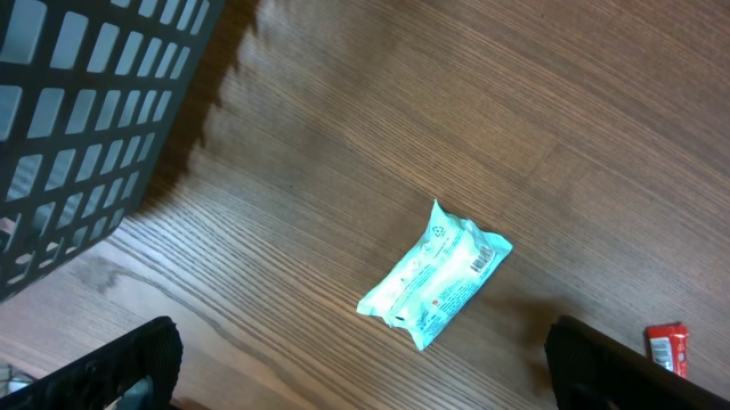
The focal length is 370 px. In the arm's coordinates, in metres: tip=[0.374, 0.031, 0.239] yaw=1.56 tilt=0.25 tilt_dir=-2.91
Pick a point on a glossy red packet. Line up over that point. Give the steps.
Glossy red packet: pixel (667, 336)
Where the gripper would land: (381, 186)
Offset right in the image ≈ 0.281 m
Offset up in the image ≈ -0.143 m
Image right, in the arm's axes = (cos(yaw), sin(yaw)) = (cos(1.56), sin(1.56)) = (0.011, 1.000)
Image up, in the arm's axes = (-sin(yaw), cos(yaw)) = (-1.000, 0.011)
Move = offset right × image right + offset up × image up = 0.281 × (0.011, 1.000) + (-0.143) × (-1.000, 0.011) = (0.146, 0.279) m
Target = tip + move = (0.374, 0.031) + (0.146, 0.279) = (0.520, 0.310) m
Distance to move = √(0.146² + 0.279²) = 0.315 m
Lined up already (within 0.02 m)? 0.315 ≥ 0.02, so no
